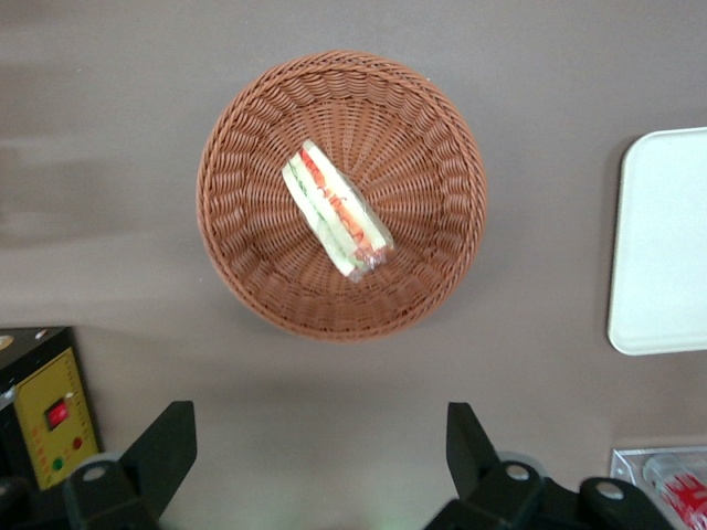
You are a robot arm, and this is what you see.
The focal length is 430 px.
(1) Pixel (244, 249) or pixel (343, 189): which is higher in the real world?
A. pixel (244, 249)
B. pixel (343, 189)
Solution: B.
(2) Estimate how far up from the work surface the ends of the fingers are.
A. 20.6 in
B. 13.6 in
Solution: B.
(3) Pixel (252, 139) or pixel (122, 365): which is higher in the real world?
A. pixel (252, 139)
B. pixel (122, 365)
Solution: A.
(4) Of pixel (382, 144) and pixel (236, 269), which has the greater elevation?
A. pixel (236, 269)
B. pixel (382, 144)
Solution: A.
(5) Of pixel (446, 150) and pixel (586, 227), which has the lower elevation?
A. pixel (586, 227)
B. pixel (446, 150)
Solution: A.
